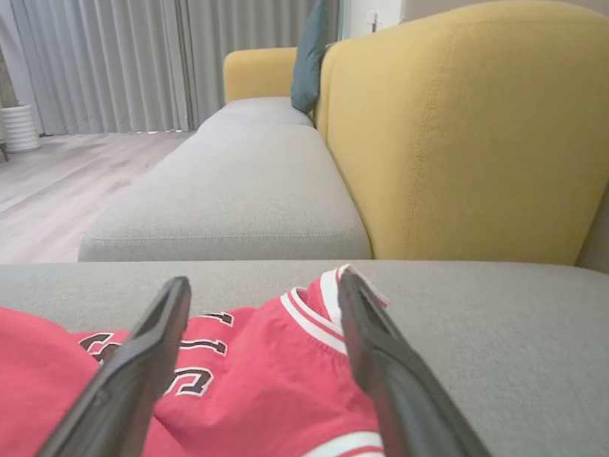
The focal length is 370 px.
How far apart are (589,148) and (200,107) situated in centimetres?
359.6

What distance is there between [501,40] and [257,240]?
17.59 inches

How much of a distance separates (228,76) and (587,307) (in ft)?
9.241

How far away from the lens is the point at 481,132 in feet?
1.778

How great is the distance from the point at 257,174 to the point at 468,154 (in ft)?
1.595

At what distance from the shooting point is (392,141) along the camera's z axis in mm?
628

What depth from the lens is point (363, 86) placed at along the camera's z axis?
87.9 centimetres

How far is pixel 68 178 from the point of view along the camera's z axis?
220.7cm

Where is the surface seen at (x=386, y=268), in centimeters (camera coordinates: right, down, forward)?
(10.3, 5.2, 48.3)

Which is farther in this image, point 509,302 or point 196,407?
point 509,302

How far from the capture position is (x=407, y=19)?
162.7 centimetres

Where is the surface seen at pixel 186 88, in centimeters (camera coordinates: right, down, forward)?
(-115.4, -136.2, 356.8)

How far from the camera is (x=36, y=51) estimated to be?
11.015ft

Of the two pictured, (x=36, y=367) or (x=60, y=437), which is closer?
(x=60, y=437)

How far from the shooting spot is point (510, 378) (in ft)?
1.003

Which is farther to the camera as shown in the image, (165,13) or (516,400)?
(165,13)

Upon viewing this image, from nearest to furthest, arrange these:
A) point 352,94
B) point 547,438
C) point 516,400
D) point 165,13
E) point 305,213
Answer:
point 547,438 < point 516,400 < point 305,213 < point 352,94 < point 165,13

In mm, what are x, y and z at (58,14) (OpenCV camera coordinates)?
(-2279, -2002, 3259)

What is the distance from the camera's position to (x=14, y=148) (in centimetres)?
286.2

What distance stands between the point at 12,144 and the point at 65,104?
0.915 m

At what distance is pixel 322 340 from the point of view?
0.261m

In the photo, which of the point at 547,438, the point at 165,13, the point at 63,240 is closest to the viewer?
the point at 547,438

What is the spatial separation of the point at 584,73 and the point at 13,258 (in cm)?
163.8
